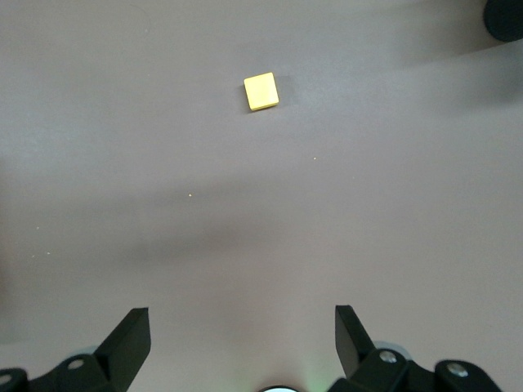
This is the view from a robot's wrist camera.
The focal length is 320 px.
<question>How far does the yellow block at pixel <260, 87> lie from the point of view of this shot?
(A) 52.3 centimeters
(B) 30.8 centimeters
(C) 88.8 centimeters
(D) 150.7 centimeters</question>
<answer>(A)</answer>
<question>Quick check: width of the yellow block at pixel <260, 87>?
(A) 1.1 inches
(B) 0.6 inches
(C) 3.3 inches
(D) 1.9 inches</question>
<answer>(D)</answer>
